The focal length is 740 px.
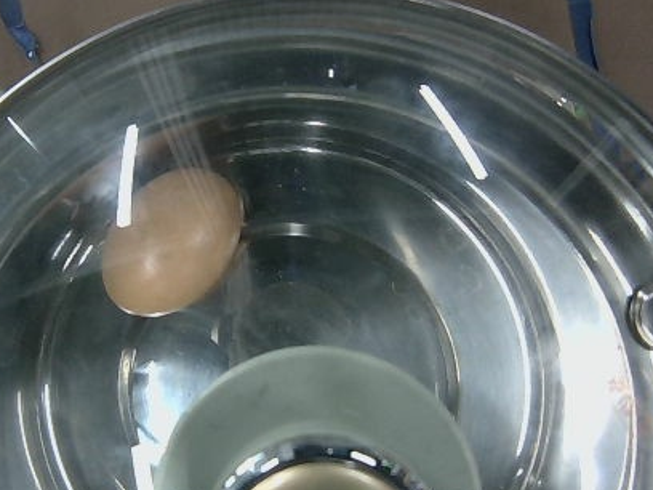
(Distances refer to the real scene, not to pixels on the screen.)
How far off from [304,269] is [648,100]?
172 mm

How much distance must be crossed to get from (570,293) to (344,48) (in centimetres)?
10.6

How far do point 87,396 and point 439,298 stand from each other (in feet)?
0.44

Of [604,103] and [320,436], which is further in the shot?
[604,103]

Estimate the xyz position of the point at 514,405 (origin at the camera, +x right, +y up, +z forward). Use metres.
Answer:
(0.067, -0.058, 0.271)

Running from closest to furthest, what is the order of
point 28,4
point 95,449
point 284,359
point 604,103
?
point 284,359 < point 604,103 < point 95,449 < point 28,4

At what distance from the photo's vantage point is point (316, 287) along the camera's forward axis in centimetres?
28.5

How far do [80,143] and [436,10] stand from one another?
0.10m

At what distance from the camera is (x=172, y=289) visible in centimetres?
26.4

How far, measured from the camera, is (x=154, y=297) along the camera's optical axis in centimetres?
26.4

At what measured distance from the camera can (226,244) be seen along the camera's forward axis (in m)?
0.26

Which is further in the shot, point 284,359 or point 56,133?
point 56,133

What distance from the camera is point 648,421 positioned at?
8.60 inches

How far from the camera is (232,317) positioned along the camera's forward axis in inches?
11.06

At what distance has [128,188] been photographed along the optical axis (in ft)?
0.77

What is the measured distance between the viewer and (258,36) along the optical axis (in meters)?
0.20

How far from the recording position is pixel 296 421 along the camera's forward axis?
6.29 inches

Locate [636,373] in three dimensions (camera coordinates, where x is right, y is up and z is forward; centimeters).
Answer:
(9.0, -3.8, 22.2)

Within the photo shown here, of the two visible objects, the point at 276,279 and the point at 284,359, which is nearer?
the point at 284,359

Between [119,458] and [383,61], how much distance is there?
0.17m

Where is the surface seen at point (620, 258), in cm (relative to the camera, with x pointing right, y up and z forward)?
(8.2, -0.4, 21.6)

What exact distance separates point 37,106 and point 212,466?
0.353 feet

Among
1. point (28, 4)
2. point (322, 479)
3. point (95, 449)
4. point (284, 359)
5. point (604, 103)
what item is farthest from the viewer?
point (28, 4)
